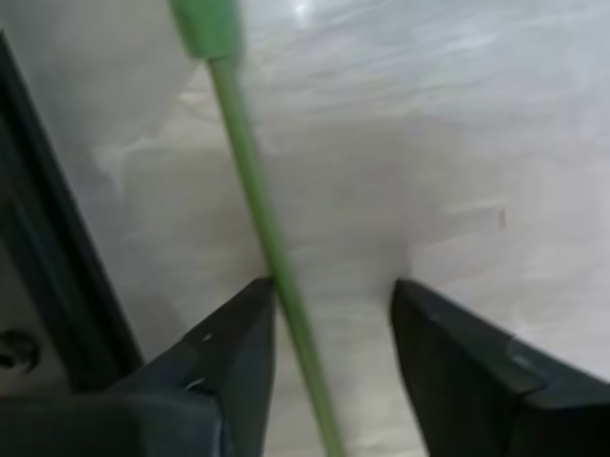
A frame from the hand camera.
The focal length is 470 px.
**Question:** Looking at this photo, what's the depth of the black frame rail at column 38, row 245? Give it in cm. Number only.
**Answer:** 8.7

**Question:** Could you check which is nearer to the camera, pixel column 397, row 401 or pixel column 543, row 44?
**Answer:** pixel column 543, row 44

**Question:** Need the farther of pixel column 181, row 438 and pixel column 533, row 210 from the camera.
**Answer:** pixel column 533, row 210

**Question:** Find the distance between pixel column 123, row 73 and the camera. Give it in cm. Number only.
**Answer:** 9.3

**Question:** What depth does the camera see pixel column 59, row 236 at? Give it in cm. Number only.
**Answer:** 9.3

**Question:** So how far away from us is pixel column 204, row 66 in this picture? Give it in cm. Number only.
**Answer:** 9.1

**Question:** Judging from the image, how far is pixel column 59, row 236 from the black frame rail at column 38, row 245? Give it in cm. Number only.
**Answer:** 0.6

